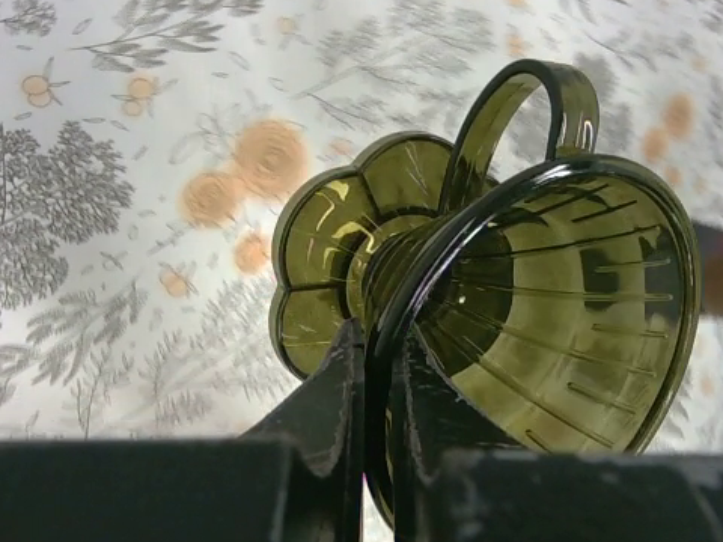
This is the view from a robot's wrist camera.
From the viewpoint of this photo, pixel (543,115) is 0.428 m away.
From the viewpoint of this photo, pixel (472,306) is 0.198 m away.
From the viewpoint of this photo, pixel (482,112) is 0.151 m away.
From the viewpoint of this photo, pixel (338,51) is 0.353 m away.
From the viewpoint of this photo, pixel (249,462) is 0.034 m away.
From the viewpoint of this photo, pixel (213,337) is 0.343 m away.
